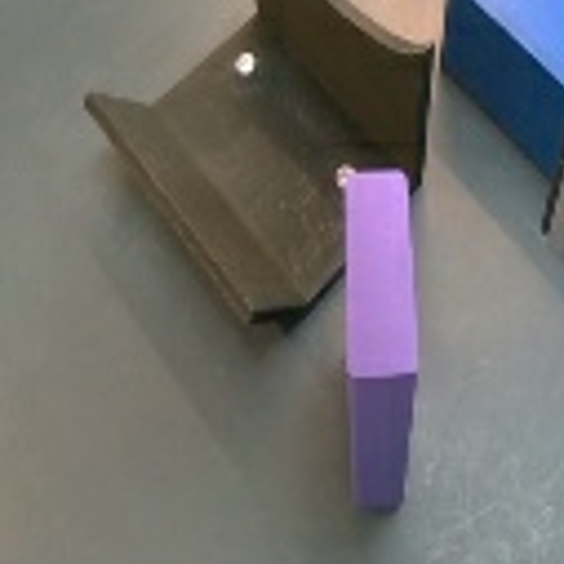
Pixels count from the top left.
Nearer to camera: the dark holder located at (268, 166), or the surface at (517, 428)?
surface at (517, 428)

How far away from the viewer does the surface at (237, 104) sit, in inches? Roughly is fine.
14

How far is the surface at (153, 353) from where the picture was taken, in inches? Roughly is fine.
13

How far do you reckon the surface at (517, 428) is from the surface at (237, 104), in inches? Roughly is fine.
7

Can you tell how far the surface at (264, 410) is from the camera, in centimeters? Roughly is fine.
30

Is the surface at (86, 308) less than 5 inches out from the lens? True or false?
False

